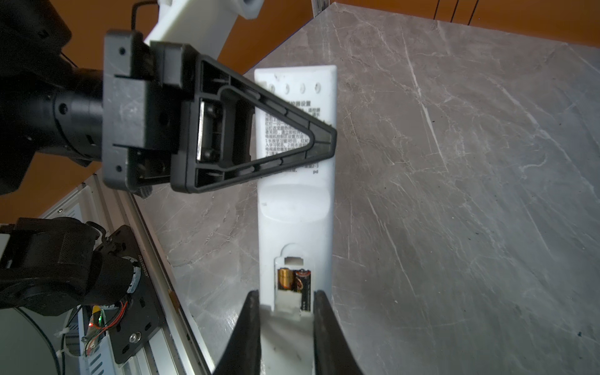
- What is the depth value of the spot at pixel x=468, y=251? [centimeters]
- Around 24.4 centimeters
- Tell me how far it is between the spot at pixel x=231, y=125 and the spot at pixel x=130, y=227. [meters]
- Around 0.395 meters
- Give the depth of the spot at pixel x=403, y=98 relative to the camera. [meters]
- Around 0.379 meters
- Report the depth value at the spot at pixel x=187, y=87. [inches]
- Around 3.9 inches
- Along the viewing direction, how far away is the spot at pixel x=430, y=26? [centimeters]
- Around 46.0 centimeters
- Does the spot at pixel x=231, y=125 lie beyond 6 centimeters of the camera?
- Yes
